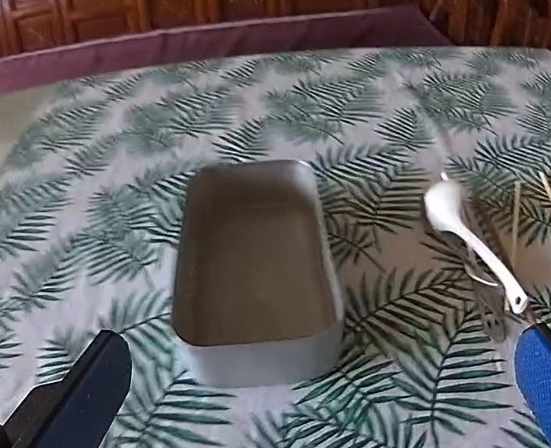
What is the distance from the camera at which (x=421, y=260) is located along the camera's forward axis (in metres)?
0.42

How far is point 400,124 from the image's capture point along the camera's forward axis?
0.60 metres

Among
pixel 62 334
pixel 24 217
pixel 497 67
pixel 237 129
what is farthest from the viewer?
pixel 497 67

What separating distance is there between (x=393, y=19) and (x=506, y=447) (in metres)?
1.24

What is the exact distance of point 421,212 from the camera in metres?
0.47

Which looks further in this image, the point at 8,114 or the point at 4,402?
the point at 8,114

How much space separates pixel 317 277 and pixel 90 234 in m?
0.25

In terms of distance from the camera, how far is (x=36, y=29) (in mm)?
1352

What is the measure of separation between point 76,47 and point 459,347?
1372 millimetres

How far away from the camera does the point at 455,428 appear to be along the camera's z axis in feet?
0.96

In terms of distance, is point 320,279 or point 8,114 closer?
point 320,279

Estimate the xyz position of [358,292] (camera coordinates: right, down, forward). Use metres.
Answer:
(0.070, 0.058, 0.398)

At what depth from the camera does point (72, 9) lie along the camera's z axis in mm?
1330

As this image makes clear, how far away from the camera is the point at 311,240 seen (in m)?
0.44

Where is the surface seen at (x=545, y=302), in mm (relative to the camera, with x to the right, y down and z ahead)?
(232, 72, 365)

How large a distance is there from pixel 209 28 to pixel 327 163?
3.016 ft

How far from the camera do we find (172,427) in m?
0.32

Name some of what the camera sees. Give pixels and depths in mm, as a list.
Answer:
- tray (257, 282): 412 mm
